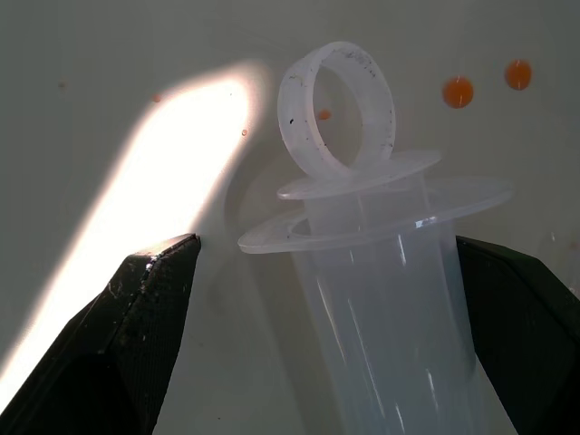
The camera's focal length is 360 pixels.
So how far away from us is the barrel near (391, 308) in this picture, in m? If something is missing from the image, reply "NOT_FOUND".
Answer:
0.081
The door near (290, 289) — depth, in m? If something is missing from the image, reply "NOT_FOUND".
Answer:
NOT_FOUND
